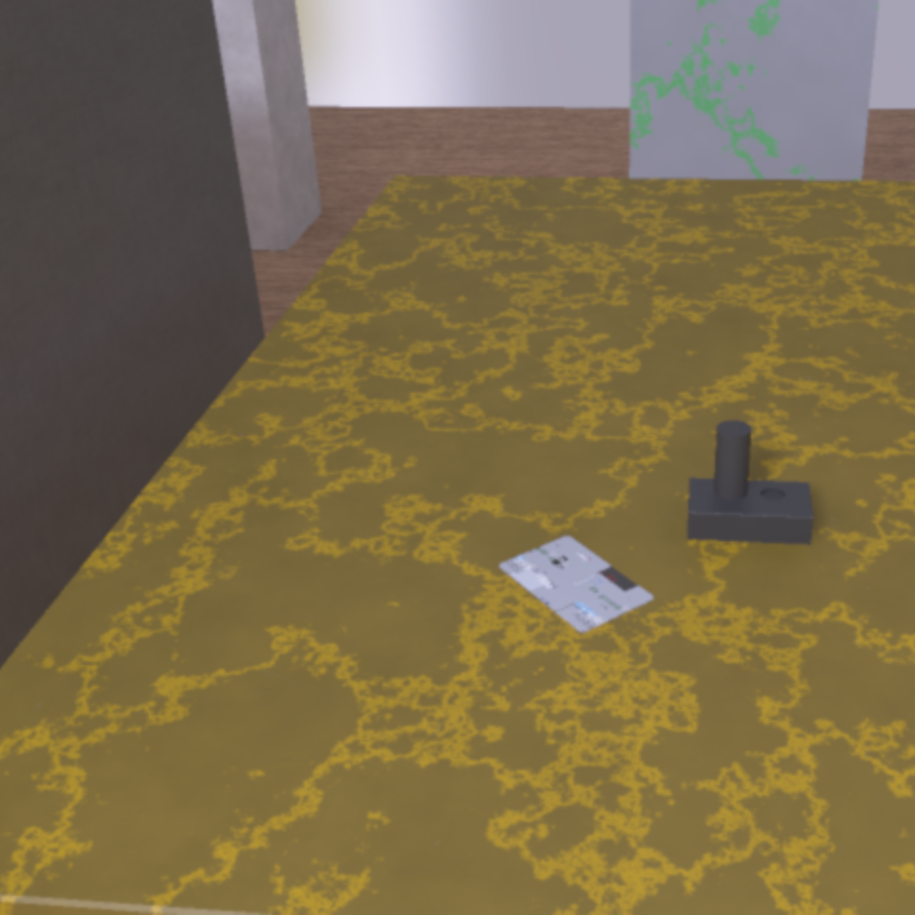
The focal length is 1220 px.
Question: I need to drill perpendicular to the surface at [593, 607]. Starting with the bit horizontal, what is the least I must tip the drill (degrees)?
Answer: 90

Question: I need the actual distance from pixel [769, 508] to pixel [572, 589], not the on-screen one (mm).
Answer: 138

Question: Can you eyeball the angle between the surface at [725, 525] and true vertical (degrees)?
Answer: 1

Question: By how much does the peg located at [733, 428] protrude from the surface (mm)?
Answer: 46

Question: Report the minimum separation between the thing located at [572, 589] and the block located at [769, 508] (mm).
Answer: 57

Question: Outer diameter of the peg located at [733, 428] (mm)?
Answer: 22

